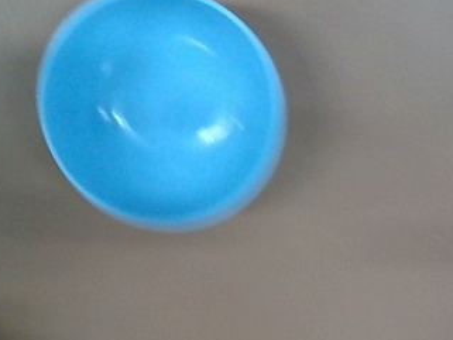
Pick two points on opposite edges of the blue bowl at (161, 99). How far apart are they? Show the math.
Real size ≈ 13.5 cm
Opposite edges: (78, 190), (244, 24)
Size in the image = √((244 - 78)² + (190 - 24)²) = 235 px
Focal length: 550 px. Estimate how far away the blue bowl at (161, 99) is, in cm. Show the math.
Distance from the camera = focal length · real size / size in the image = 550 · 13.5 / 235 = 31.6 cm
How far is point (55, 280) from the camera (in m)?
0.40
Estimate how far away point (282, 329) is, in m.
0.41
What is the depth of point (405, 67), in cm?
35.1
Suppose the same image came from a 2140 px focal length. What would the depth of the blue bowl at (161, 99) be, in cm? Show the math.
Distance from the camera = focal length · real size / size in the image = 2140 · 13.5 / 235 = 122.9 cm
